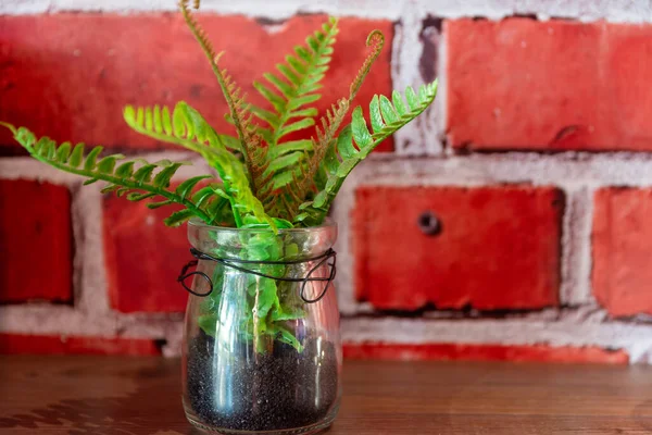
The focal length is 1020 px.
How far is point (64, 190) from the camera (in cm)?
49.2
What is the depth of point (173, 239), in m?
0.494
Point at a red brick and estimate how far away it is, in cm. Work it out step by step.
Pixel: (485, 352)
Edge pixels: (343, 350), (628, 357)
Size in pixels = √((628 - 343)² + (357 - 350)²) = 285 px
True size ≈ 13.9 cm
Distance = focal length × true size / size in pixels = 1020 × 13.9 / 285 = 49.7 cm
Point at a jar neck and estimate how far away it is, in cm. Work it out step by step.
Pixel: (262, 241)
Edge pixels: (188, 239), (334, 243)
Size in pixels = √((334 - 188)² + (243 - 239)²) = 146 px
True size ≈ 5.6 cm
Distance = focal length × true size / size in pixels = 1020 × 5.6 / 146 = 39.1 cm
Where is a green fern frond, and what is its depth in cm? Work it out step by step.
Pixel: (363, 144)
Edge pixels: (295, 221), (435, 81)
Size in pixels = √((435 - 295)² + (221 - 81)²) = 198 px
True size ≈ 7.5 cm
Distance = focal length × true size / size in pixels = 1020 × 7.5 / 198 = 38.6 cm
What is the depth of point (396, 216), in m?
0.490
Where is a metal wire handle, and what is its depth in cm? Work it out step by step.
Pixel: (241, 269)
Edge pixels: (182, 270), (336, 272)
Size in pixels = √((336 - 182)² + (272 - 270)²) = 154 px
True size ≈ 6.2 cm
Distance = focal length × true size / size in pixels = 1020 × 6.2 / 154 = 41.1 cm
